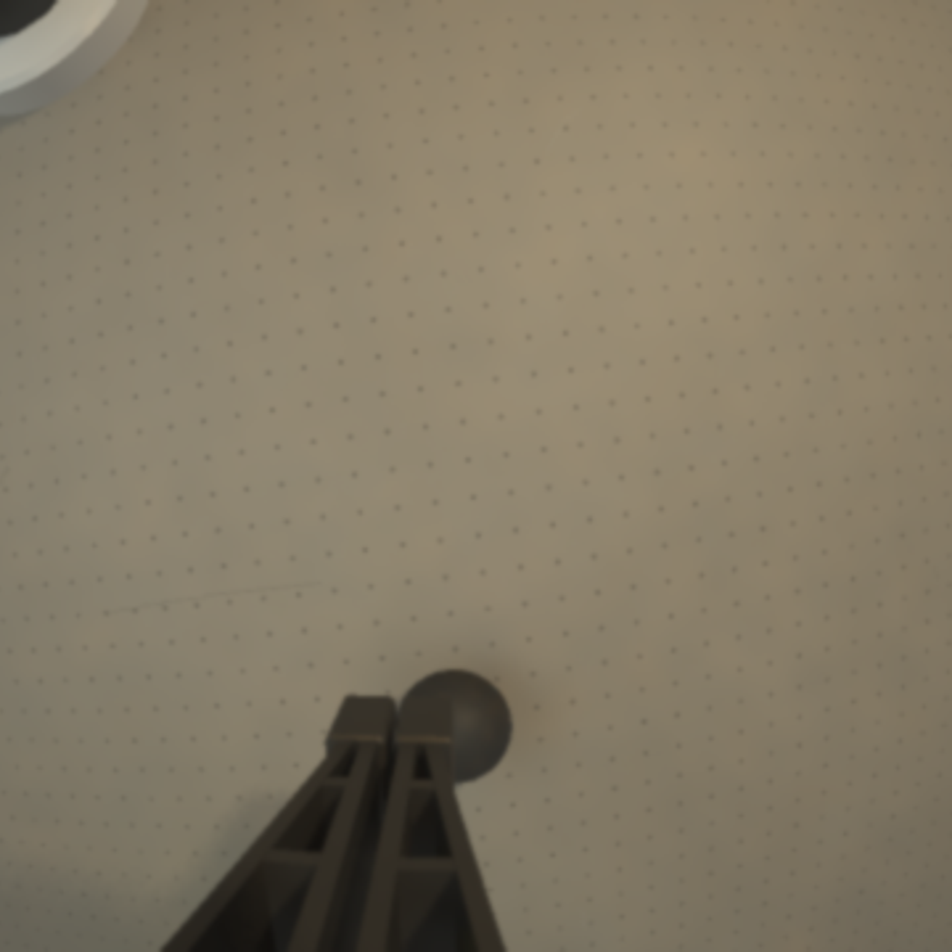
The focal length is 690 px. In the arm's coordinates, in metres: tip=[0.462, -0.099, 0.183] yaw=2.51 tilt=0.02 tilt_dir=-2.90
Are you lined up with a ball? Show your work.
Ball: at (474, 720)
Going straight down, the gripper lands at: (421, 627)
Error right in the image ≈ 0.014 m
Error up in the image ≈ -0.017 m
Image right, in the arm's axes = (cos(yaw), sin(yaw)) = (cos(2.51), sin(2.51)) = (-0.807, 0.590)
Image up, in the arm's axes = (-sin(yaw), cos(yaw)) = (-0.590, -0.807)
Move = error right · image right + error up · image up = 0.014 · (-0.807, 0.590) + (-0.017) · (-0.590, -0.807) = (-0.001, 0.022) m
Goal = tip + move = (0.462, -0.099) + (-0.001, 0.022) = (0.461, -0.077) m
Length of the move = √((-0.001)² + 0.022²) = 0.022 m
Lined up (within 0.02 m)? 0.022 ≥ 0.02, so no
